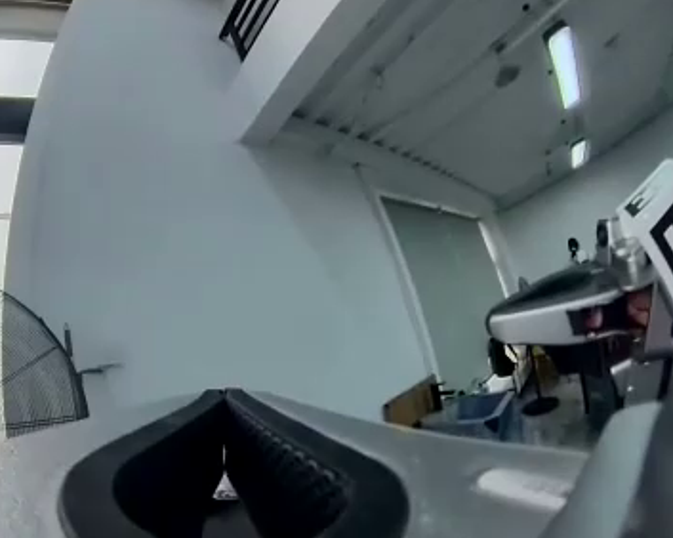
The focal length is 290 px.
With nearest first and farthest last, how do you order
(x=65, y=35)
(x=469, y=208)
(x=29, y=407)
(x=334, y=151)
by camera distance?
(x=29, y=407) → (x=65, y=35) → (x=334, y=151) → (x=469, y=208)

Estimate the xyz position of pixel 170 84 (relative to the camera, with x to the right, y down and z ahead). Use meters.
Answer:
(-0.950, -1.173, 1.377)

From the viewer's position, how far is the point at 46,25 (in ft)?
3.629

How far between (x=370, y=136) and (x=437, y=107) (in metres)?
0.642

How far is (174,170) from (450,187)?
358.7 centimetres

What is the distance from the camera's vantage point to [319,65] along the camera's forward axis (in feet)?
4.379

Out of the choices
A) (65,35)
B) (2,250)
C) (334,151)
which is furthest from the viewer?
(334,151)

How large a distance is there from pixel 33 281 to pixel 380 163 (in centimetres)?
270.1

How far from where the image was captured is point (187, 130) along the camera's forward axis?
1.347m

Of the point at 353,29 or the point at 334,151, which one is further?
the point at 334,151

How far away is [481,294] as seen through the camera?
3818mm

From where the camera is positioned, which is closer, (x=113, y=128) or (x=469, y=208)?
(x=113, y=128)

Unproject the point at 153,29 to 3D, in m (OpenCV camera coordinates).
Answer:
(-1.218, -1.849, 1.448)

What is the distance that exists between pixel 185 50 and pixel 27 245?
1.853m

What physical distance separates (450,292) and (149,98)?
3.134 metres

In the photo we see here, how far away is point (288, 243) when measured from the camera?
1.570 metres

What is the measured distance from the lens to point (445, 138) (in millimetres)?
2950

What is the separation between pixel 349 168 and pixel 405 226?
0.885m

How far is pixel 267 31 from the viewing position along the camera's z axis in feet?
4.418

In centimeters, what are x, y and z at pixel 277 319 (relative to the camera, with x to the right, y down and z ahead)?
(-26.9, 24.2, 134.6)

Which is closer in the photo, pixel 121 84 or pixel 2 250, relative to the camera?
pixel 2 250

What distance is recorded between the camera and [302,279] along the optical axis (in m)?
1.545

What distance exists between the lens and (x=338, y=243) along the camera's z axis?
1.878m
